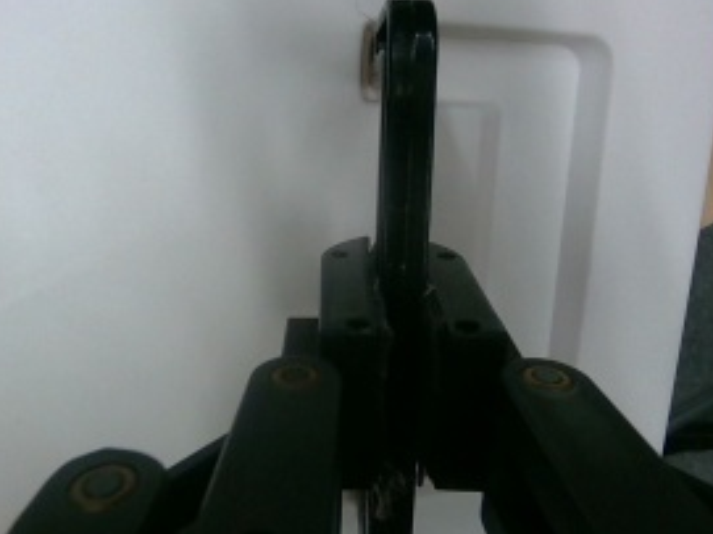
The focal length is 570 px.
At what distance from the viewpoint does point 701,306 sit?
3.808ft

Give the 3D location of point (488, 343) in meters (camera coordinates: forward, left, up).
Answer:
(0.079, -0.018, -0.010)

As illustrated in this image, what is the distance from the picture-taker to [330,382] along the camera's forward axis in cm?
7.3

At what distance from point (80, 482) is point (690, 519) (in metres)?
0.060

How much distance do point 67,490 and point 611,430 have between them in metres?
0.059

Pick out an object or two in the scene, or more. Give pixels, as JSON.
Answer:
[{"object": "lid", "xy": [169, 145]}]

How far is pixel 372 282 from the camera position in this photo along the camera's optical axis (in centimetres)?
9.4

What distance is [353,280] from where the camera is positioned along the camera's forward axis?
0.095 m

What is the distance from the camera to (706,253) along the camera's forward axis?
1.138m

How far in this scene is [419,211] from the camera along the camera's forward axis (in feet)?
0.288

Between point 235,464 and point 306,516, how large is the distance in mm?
10

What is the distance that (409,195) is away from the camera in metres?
0.087

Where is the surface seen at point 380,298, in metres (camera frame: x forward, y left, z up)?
(0.090, -0.004, -0.005)

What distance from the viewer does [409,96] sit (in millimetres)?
83

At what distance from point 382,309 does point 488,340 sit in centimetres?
1.7
